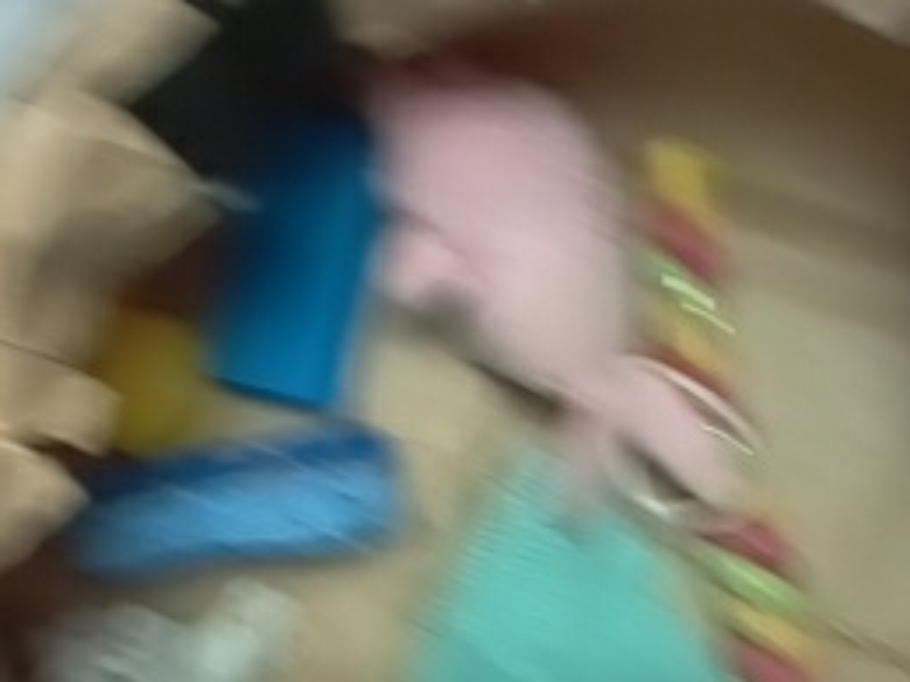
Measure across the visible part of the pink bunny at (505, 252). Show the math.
Actual size ~ 9.7 cm
Endpoints: (427, 69), (602, 477)
Size in pixels = sqrt((602 - 427)**2 + (477 - 69)**2) = 444 px
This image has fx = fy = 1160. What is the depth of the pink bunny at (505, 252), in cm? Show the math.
Distance from the camera = focal length * actual size / size in pixels = 1160 * 9.7 / 444 = 25.3 cm
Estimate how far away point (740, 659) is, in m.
0.250
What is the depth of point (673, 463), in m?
0.246
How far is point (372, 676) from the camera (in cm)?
25.4
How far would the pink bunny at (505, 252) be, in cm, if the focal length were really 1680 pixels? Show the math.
Distance from the camera = focal length * actual size / size in pixels = 1680 * 9.7 / 444 = 36.7 cm
